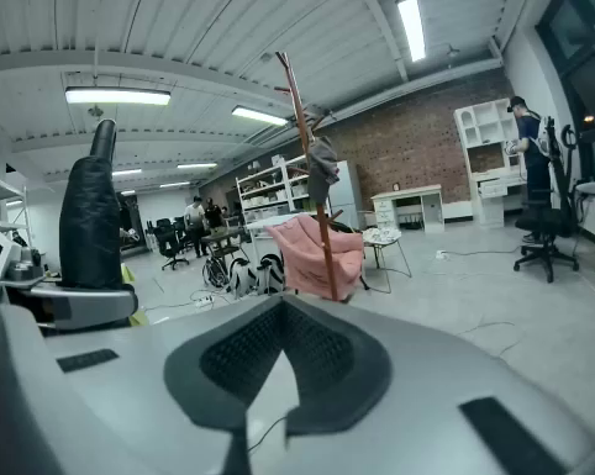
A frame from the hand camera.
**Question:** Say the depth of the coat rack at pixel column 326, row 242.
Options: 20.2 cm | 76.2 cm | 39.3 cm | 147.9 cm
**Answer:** 76.2 cm

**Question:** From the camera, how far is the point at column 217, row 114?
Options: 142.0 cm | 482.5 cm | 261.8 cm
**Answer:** 261.8 cm

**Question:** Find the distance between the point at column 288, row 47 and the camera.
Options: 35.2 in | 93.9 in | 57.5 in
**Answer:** 57.5 in

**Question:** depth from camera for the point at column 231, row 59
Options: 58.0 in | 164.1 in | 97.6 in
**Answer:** 58.0 in

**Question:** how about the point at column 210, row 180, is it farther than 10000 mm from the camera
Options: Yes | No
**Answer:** No

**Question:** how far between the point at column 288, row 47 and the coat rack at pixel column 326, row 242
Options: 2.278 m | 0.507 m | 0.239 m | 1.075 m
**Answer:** 2.278 m

